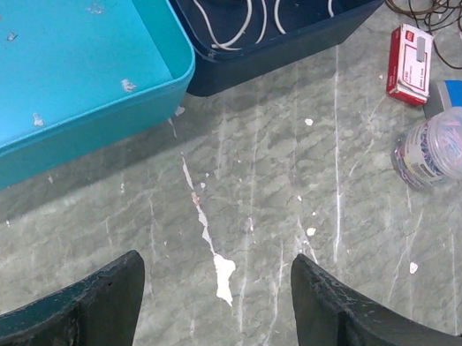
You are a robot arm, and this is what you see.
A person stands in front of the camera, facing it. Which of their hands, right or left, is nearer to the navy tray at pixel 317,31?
left
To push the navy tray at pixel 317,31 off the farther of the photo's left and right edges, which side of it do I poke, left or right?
right
